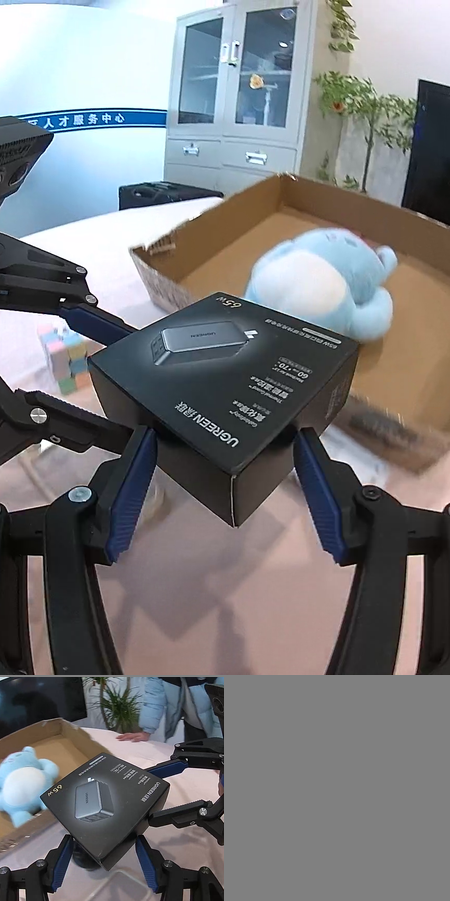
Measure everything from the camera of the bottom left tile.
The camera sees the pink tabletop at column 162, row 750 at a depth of 23 inches.
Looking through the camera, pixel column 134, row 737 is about 25 inches away.
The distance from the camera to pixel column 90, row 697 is 52 inches.
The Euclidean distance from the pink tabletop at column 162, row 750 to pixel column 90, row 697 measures 50 inches.
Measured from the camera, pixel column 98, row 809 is 4 inches away.
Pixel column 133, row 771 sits 6 inches from the camera.
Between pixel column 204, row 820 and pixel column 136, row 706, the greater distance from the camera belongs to pixel column 136, row 706.
